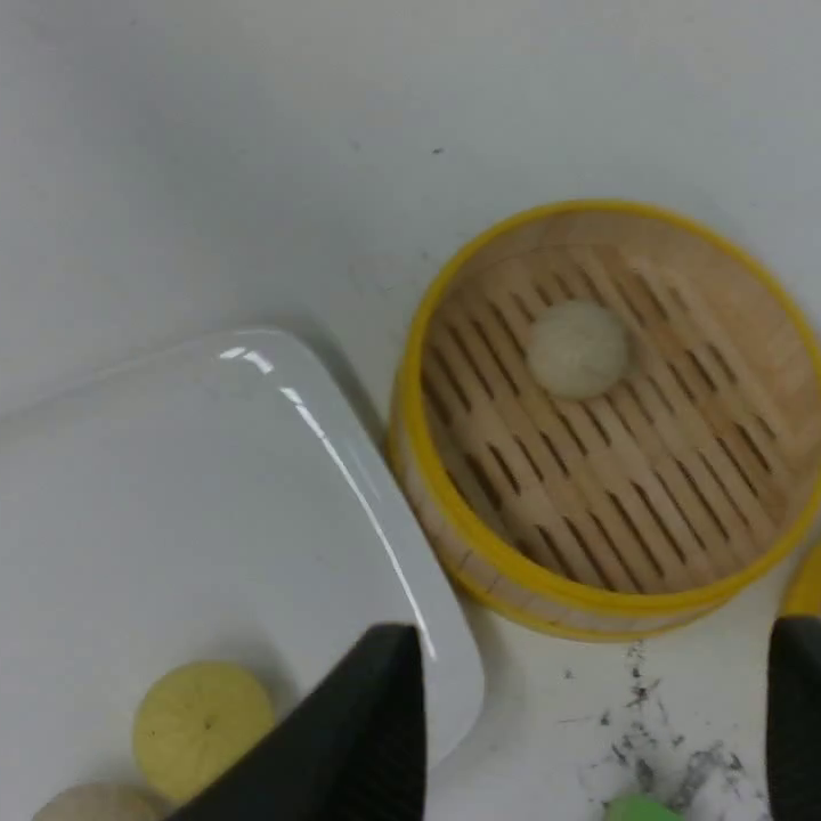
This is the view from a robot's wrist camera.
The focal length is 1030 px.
For the basket @ <608, 505>, the width is 22.8 centimetres.
Seen from the camera, the plate @ <157, 526> lies at a depth of 48.7 centimetres.
